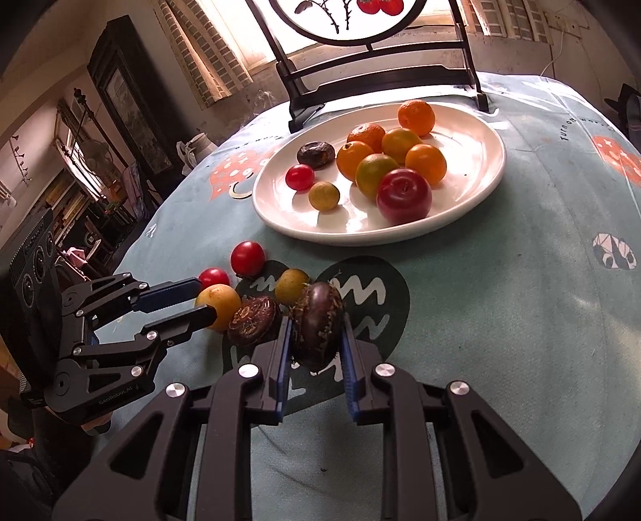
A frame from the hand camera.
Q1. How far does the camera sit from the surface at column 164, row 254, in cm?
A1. approx. 30.5 centimetres

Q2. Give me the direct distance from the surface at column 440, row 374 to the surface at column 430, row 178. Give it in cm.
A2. approx. 14.7 centimetres

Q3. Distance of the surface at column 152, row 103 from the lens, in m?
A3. approx. 1.015 metres

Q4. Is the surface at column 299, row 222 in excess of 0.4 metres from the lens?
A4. no

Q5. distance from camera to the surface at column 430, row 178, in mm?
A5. approx. 177 millimetres

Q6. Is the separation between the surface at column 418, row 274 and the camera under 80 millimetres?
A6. no

